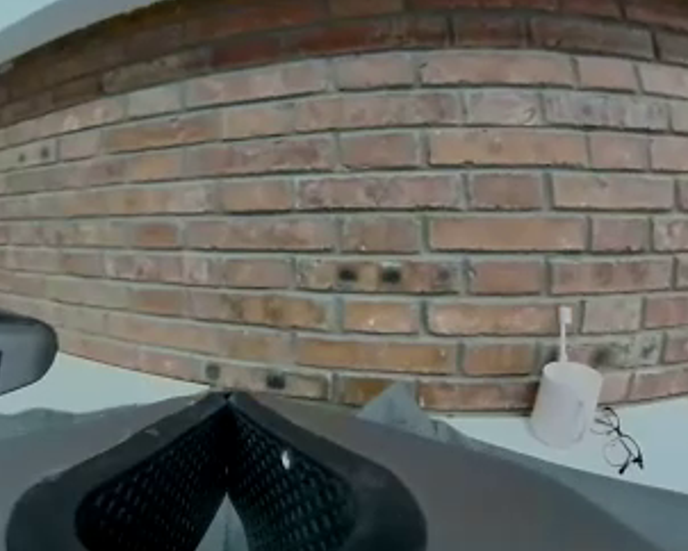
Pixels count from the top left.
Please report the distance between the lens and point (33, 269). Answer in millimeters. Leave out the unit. 538
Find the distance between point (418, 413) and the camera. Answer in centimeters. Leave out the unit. 48.7
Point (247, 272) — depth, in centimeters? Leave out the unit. 51.8
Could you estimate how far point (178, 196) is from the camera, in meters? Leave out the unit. 0.501
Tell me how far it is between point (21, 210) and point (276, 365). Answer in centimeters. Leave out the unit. 64.8
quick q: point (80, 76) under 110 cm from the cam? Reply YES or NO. YES
